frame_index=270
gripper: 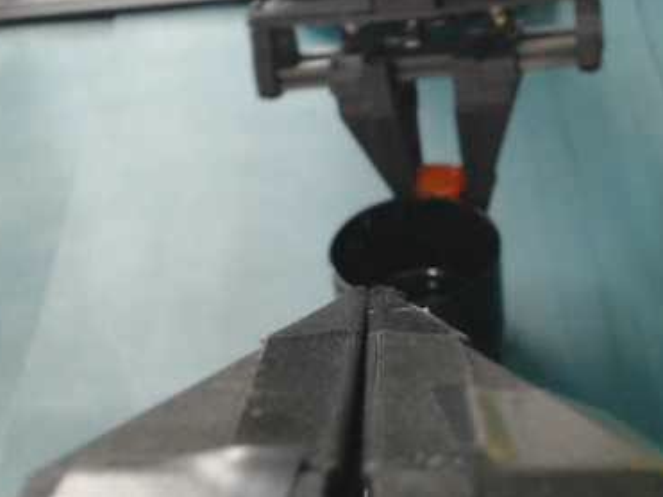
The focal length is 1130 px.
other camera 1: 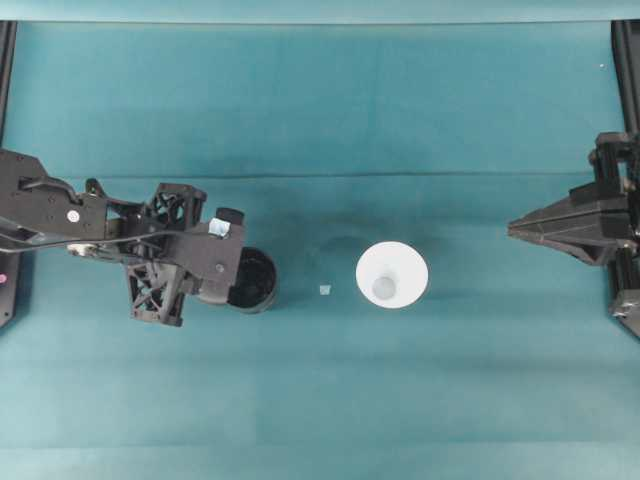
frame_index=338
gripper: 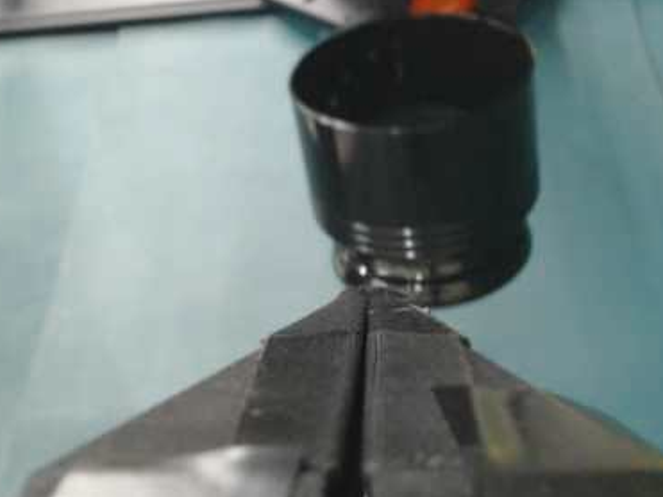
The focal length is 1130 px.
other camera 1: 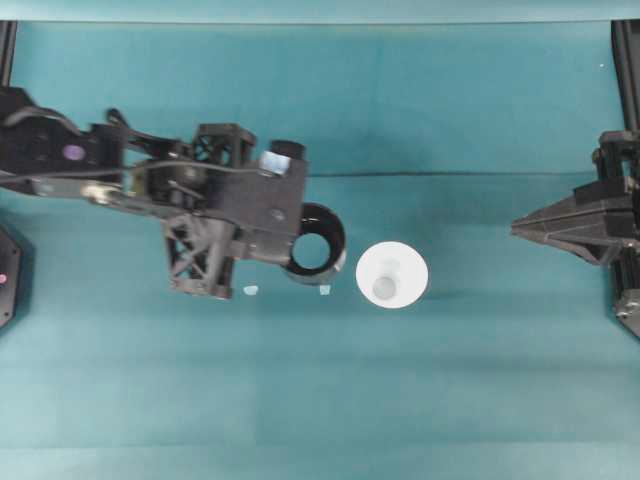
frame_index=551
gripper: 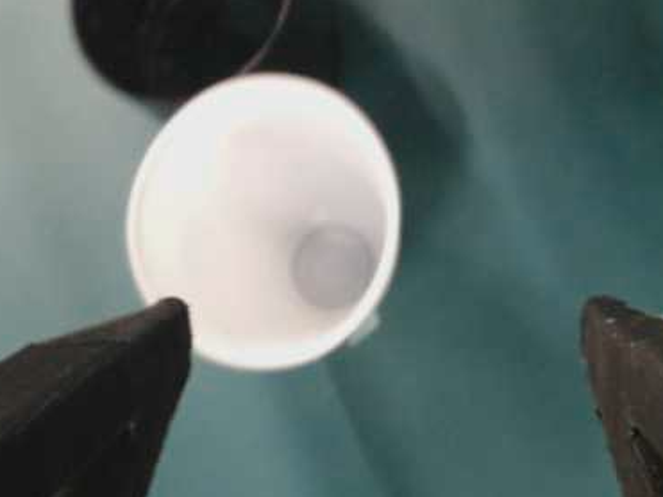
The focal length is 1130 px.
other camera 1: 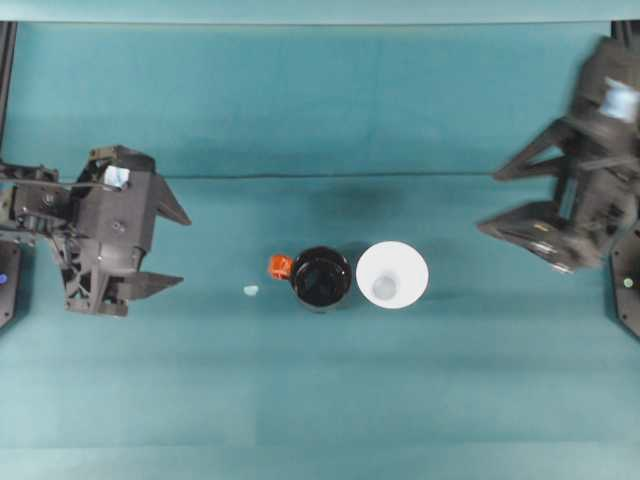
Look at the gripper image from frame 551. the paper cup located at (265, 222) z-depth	372 mm.
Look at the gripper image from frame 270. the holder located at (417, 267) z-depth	493 mm.
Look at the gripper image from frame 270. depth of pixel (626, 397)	473 mm.
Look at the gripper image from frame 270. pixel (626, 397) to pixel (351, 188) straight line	215 mm.
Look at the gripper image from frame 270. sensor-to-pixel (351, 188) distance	626 mm.
